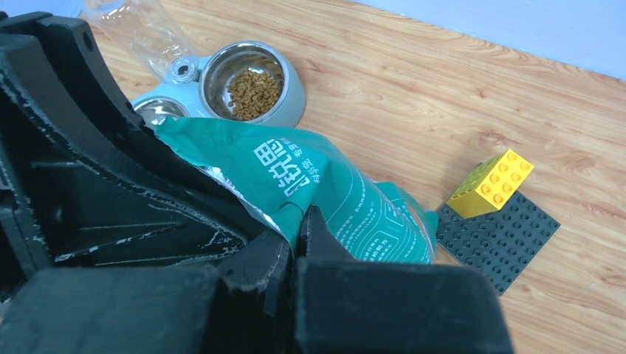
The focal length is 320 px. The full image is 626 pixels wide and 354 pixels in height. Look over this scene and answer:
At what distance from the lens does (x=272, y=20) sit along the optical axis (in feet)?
1.762

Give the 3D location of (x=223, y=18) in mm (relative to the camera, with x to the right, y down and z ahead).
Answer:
(-151, -272, 548)

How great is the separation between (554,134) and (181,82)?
0.545 m

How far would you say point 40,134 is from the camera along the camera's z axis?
0.104 meters

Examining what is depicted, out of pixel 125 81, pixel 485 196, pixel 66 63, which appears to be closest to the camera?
pixel 66 63

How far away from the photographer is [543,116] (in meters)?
0.458

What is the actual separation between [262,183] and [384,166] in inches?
14.07

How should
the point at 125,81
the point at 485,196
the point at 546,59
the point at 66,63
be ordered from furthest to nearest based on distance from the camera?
the point at 125,81
the point at 546,59
the point at 485,196
the point at 66,63

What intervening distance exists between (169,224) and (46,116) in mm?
63

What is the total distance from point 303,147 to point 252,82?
37.1 centimetres

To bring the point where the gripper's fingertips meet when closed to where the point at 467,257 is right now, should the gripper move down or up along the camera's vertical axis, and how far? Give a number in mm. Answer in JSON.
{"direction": "down", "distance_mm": 92}

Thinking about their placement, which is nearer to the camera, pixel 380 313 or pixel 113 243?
pixel 380 313

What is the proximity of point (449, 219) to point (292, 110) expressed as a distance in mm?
269

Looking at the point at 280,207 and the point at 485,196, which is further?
the point at 485,196

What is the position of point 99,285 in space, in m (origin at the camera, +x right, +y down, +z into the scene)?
(-0.023, 0.012, 0.034)

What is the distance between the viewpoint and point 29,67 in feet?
0.296

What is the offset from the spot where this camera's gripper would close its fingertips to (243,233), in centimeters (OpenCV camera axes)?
(-2.7, 1.1, 0.7)

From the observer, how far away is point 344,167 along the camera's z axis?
164 mm

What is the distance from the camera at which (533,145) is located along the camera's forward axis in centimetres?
45.1

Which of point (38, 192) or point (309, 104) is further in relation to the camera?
point (309, 104)

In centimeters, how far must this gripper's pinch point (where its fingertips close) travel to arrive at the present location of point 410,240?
8.7

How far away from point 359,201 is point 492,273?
34.4 centimetres

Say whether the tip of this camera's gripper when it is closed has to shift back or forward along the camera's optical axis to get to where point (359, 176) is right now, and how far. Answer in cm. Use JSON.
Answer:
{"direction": "forward", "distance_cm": 2.5}

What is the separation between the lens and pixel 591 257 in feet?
1.356

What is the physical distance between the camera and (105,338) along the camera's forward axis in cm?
3.1

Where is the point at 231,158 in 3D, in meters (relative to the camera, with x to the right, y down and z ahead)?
(-0.034, -0.007, 0.137)

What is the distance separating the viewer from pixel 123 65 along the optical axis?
1.801ft
